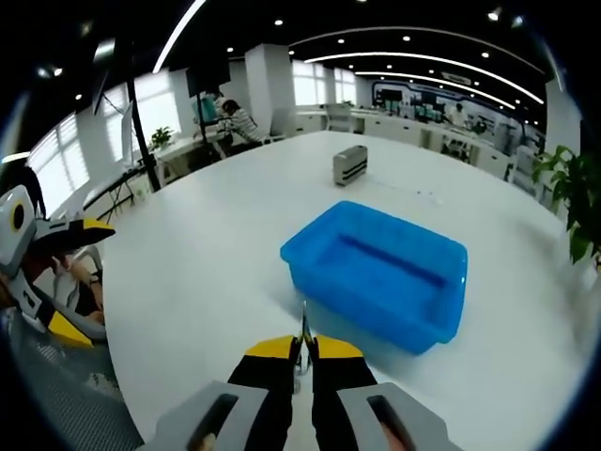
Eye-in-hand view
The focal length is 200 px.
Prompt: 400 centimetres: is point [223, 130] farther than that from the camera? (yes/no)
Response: no

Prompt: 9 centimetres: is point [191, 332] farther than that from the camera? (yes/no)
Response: yes

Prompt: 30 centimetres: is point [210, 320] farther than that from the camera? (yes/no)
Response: no

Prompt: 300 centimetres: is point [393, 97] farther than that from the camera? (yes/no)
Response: yes

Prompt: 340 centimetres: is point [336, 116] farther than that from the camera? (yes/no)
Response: no

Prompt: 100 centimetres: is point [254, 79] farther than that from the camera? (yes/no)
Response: yes

